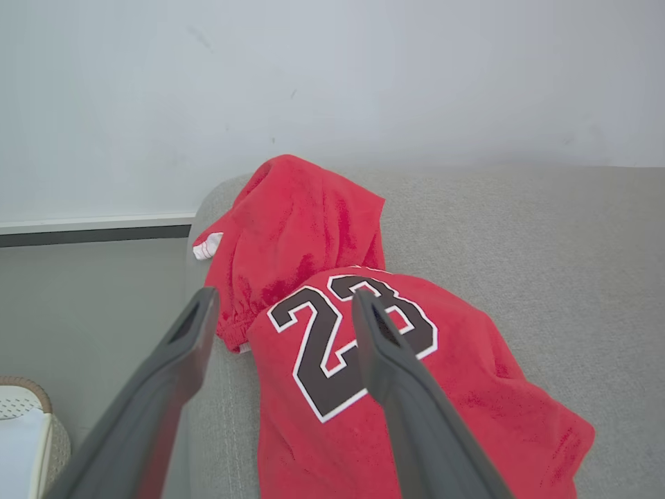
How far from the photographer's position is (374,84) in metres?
0.637

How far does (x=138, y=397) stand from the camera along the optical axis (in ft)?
0.196

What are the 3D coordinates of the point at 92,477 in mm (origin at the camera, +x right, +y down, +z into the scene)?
(-38, 36, 45)

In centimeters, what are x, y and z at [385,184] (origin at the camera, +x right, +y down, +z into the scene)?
(6.8, -8.6, 46.9)

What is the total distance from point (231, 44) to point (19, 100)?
0.363 metres

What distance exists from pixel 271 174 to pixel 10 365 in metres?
0.638

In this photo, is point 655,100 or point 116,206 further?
point 655,100

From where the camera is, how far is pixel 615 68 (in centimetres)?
71.0

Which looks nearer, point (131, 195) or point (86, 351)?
point (86, 351)

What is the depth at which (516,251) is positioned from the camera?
40.2cm

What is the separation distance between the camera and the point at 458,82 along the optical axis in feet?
2.193

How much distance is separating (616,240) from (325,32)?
1.661 ft

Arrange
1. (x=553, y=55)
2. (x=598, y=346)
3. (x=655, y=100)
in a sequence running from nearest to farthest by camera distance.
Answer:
(x=598, y=346)
(x=553, y=55)
(x=655, y=100)

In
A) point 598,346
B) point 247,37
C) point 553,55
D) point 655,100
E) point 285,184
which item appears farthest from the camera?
point 655,100

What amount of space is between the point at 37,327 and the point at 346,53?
76.1 centimetres

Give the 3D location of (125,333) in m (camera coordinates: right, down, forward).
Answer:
(-0.409, 0.164, 0.608)

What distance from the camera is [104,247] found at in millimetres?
736

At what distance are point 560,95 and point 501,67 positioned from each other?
0.529 feet

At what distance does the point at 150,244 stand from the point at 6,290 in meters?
0.307

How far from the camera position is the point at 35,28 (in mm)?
442

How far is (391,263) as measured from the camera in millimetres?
357

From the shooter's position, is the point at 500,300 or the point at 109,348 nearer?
the point at 500,300

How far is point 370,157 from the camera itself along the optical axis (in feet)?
2.452
